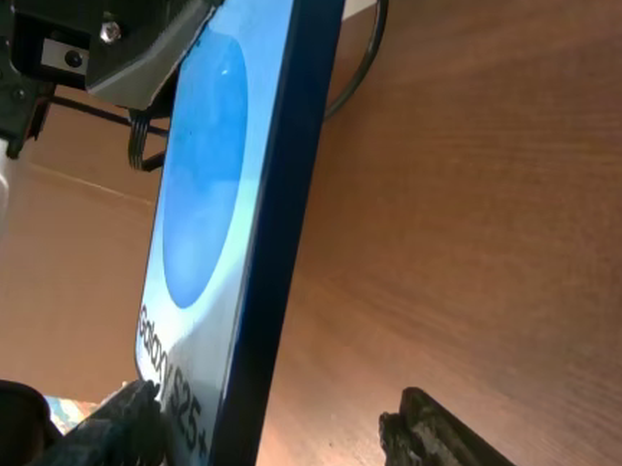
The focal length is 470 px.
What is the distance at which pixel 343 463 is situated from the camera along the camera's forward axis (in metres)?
0.480

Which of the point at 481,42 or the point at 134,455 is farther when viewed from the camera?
the point at 481,42

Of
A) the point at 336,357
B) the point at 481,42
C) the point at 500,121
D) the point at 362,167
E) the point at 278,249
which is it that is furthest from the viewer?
the point at 362,167

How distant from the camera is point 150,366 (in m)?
0.107

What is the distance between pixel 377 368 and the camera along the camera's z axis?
477 millimetres

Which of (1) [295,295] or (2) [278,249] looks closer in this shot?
(2) [278,249]

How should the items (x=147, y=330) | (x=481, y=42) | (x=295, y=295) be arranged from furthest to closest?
1. (x=295, y=295)
2. (x=481, y=42)
3. (x=147, y=330)

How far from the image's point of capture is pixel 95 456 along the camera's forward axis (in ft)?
0.209

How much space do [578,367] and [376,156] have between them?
35.5 centimetres

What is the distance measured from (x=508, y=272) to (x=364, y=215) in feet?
0.756

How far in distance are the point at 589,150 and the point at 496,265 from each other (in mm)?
108

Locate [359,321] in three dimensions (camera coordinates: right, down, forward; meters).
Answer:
(0.053, 0.100, 0.530)

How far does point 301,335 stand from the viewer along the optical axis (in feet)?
2.072

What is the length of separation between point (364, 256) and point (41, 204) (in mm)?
579

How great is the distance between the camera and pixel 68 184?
789 mm

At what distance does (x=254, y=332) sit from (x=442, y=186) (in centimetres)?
43.6

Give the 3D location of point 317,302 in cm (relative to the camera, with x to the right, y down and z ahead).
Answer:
(0.8, 9.3, 62.2)

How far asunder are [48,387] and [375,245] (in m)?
0.693

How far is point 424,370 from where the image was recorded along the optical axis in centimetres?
42.4

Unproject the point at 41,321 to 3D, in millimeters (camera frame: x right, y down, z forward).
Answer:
(-489, 161, 812)

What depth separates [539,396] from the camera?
0.326m

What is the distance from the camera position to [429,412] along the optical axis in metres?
0.079

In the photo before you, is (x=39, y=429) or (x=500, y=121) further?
(x=500, y=121)
